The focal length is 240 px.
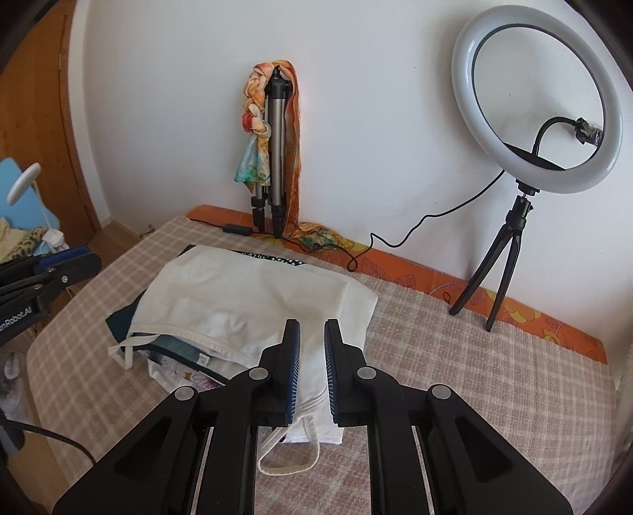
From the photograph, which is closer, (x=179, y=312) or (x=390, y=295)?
(x=179, y=312)

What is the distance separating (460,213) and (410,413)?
1.214 ft

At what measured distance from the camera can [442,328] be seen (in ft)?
1.024

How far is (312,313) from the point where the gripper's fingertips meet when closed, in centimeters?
13.5

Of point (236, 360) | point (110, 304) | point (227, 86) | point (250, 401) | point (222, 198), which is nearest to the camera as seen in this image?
point (250, 401)

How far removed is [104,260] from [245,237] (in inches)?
43.22

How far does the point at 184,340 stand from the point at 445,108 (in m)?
0.450

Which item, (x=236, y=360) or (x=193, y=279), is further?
(x=193, y=279)

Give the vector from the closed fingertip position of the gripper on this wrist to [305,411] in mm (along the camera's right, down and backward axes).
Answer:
(-7, 89, -48)

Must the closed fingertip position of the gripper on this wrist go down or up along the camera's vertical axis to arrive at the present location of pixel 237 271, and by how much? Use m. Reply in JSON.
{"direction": "up", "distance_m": 0.025}

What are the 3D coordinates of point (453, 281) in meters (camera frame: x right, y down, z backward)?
(0.261, 0.036, -0.394)

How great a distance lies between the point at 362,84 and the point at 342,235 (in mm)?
286

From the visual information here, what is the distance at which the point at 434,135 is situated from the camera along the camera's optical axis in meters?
0.291

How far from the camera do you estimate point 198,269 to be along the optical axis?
0.293 meters

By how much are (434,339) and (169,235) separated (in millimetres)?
570

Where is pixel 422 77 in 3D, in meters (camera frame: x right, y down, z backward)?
(0.157, -0.262, -0.244)

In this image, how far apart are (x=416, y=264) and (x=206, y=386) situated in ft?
1.291

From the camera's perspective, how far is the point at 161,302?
246 mm

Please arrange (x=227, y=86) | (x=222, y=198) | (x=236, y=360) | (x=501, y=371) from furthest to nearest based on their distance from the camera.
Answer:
(x=222, y=198)
(x=227, y=86)
(x=501, y=371)
(x=236, y=360)

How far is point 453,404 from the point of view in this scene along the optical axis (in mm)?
54

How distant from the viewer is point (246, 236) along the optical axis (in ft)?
1.600

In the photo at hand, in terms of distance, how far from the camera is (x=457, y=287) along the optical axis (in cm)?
38.2

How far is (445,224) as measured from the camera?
36.2cm

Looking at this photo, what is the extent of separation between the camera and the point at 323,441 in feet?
0.630

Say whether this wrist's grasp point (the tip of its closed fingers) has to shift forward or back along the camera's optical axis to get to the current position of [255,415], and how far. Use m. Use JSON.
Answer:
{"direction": "back", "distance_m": 0.067}

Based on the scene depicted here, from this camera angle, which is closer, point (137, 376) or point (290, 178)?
point (137, 376)

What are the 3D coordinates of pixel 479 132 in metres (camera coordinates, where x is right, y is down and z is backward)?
(0.215, -0.167, -0.225)
